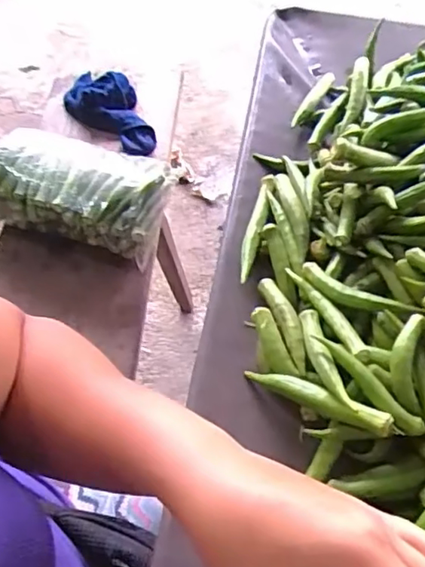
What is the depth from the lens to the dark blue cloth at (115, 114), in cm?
108.3
